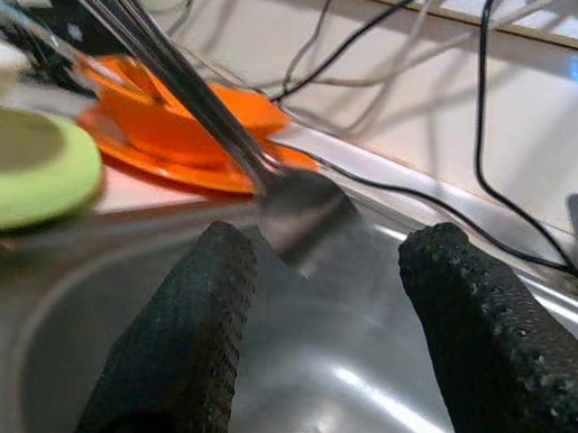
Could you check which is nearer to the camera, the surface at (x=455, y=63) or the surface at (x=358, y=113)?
the surface at (x=455, y=63)

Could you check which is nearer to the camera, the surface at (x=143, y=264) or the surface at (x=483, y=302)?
the surface at (x=483, y=302)

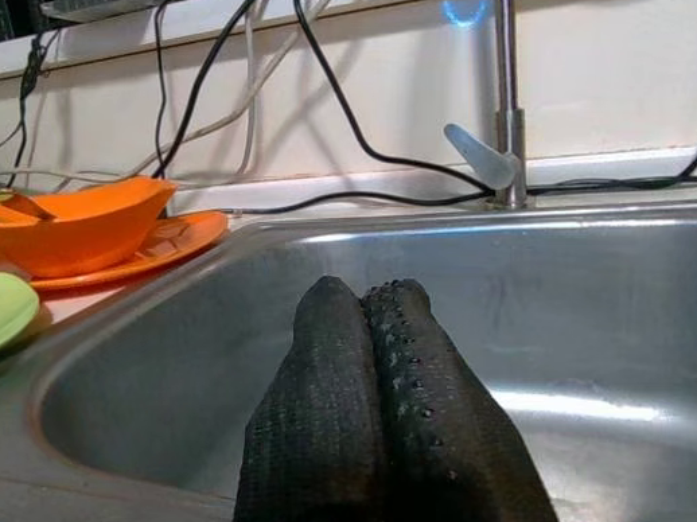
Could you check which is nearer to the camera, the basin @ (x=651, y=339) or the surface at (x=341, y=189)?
the basin @ (x=651, y=339)

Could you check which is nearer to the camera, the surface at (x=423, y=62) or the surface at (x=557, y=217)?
the surface at (x=557, y=217)

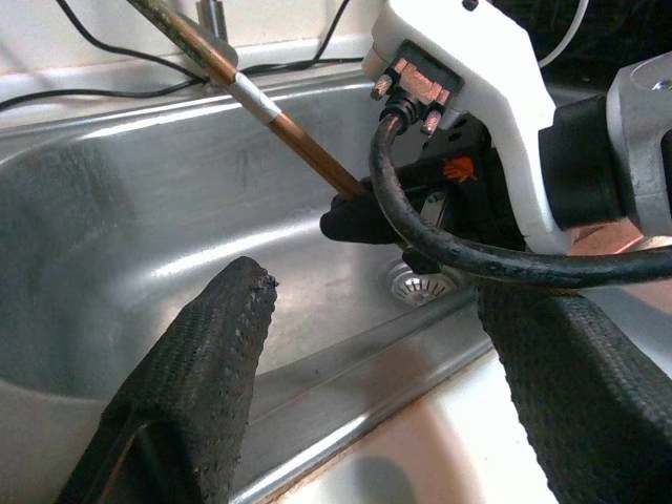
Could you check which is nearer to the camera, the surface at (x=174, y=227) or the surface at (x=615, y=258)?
the surface at (x=615, y=258)

